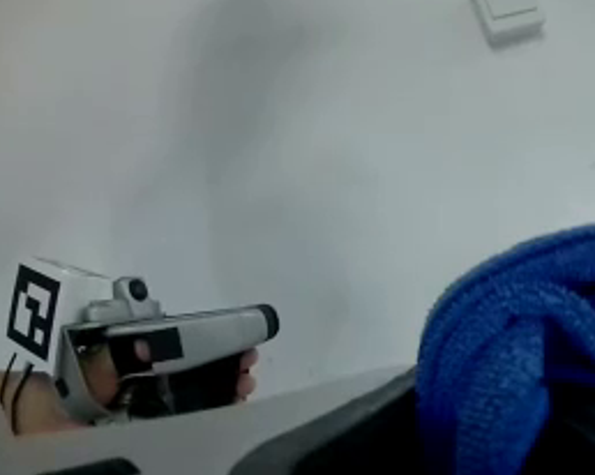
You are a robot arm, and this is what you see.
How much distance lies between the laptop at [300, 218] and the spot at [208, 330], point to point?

no laptop visible

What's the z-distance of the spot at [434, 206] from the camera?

about 44.2 centimeters

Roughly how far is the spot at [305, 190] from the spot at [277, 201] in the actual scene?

about 4.5 centimeters

